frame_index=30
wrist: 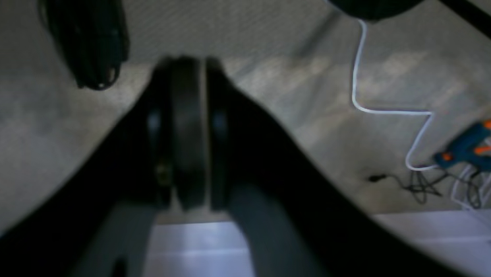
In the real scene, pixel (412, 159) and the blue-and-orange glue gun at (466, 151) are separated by five inches, point to point.
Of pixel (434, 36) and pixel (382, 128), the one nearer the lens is pixel (434, 36).
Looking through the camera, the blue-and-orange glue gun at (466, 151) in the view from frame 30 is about forty-one inches away.
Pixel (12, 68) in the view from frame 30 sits twenty-four inches from the camera.
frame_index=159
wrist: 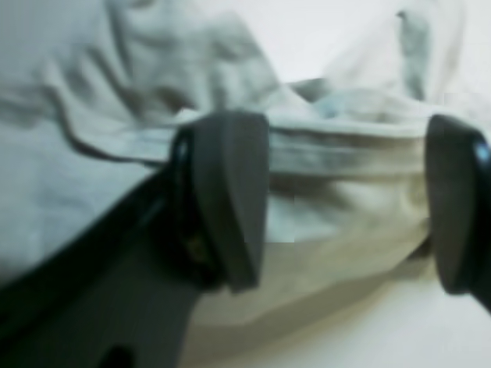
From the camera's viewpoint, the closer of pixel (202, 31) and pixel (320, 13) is pixel (202, 31).
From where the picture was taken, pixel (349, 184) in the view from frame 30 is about forty-three inches away.
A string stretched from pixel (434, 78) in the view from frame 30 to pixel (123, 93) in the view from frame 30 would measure twenty-seven inches.
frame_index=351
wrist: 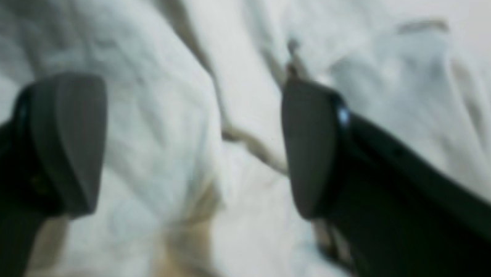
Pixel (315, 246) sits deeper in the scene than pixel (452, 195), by six inches.
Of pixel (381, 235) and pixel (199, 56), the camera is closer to pixel (381, 235).
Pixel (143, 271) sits six inches from the camera.
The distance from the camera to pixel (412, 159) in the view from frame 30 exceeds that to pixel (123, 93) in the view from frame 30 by thirteen inches.
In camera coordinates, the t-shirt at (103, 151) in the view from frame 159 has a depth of eight inches.
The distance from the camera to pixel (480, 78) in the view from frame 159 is ten inches.
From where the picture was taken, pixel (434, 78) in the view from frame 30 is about thirty-three inches away.
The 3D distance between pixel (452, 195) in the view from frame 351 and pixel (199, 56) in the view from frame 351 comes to five inches.
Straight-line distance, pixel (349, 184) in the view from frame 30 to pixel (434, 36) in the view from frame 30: nineteen inches.
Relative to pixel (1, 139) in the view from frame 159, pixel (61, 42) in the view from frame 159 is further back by two inches.
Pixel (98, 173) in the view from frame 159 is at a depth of eight inches.
